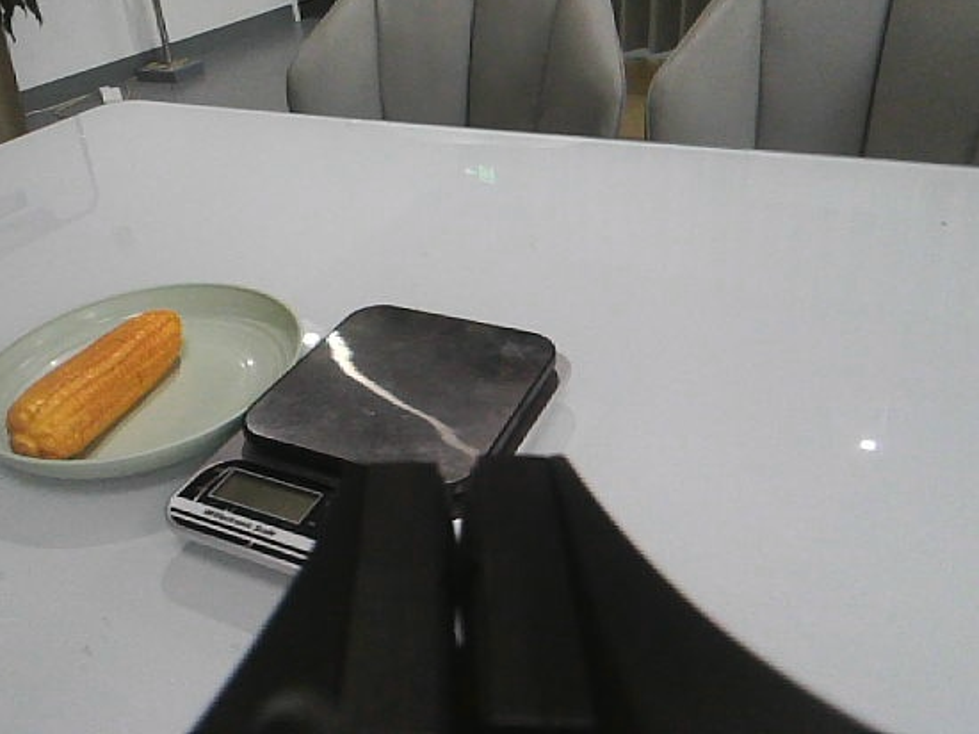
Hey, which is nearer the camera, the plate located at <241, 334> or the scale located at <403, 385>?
Going with the scale.
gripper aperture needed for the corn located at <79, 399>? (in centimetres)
I'd estimate 4.4 centimetres.
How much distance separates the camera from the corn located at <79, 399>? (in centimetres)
Maybe 48.8 centimetres.
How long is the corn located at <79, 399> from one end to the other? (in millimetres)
Probably 130 millimetres.
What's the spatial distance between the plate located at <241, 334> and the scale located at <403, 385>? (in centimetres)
approx 16.7 centimetres
